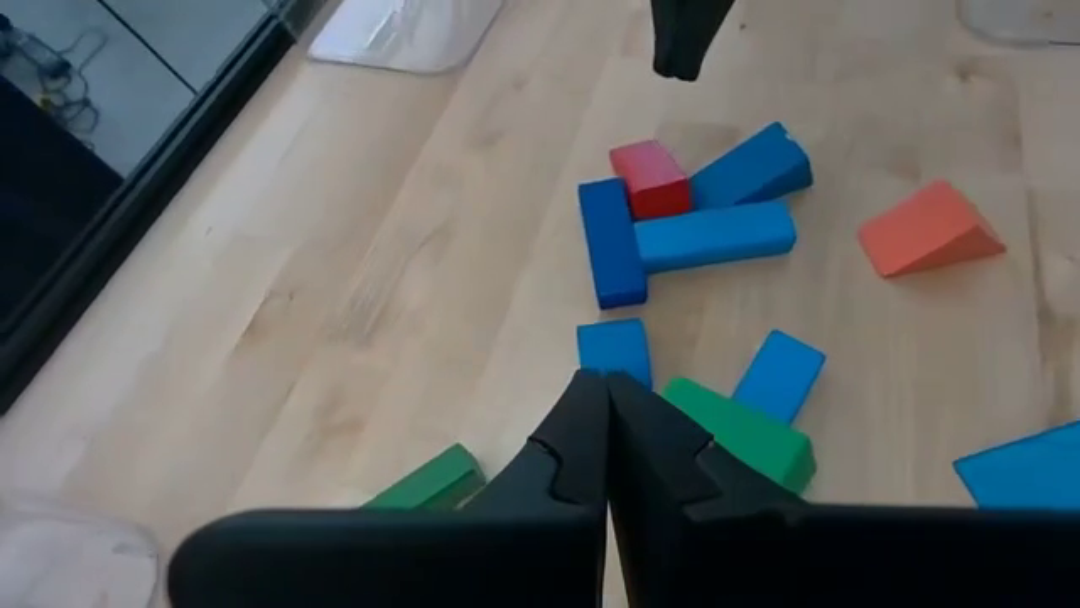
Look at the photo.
The red block near (643, 162) is offset from the green block near (766, 445), in the camera's directions, by 2.7 cm left, 12.8 cm up and 9.9 cm forward.
Vertical direction in the photo, the green block near (766, 445) to the small blue block near (763, 171): up.
To sit at the horizontal centre of the frame, the small blue block near (763, 171) should move left.
